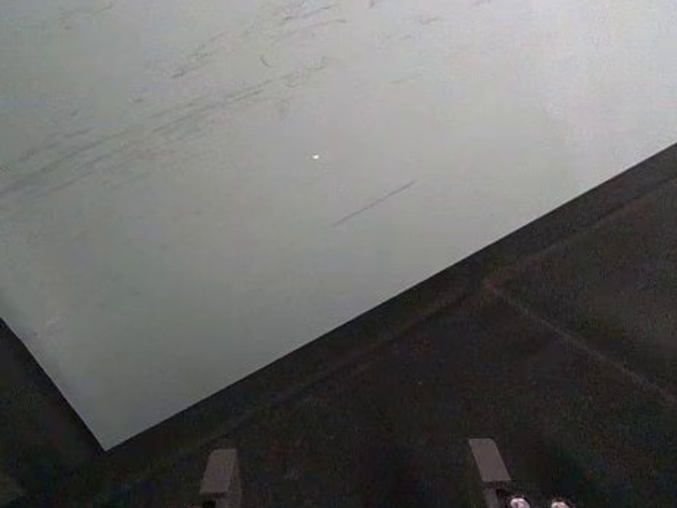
Please identify which of the point at (224,52) and the point at (303,324) is nearest the camera.
Options: the point at (303,324) | the point at (224,52)
Answer: the point at (224,52)
For the point at (124,318) and the point at (589,352), which is farther from the camera?
Options: the point at (124,318) | the point at (589,352)
Answer: the point at (124,318)
At what distance from the camera does the point at (596,74) appear?
Options: 32 inches | 58 inches
Answer: 32 inches
The point at (224,52) from the point at (596,74), distance?
Options: 12 inches | 57 inches | 34 inches | 21 inches
Answer: 21 inches
Judging from the image, how far is the point at (589,352) from the point at (668,460)?
Options: 6 inches | 3 inches
Answer: 3 inches
What's the distance between the point at (124,318) and the point at (303,324)?
Options: 5 inches | 9 inches | 2 inches | 3 inches
Answer: 9 inches
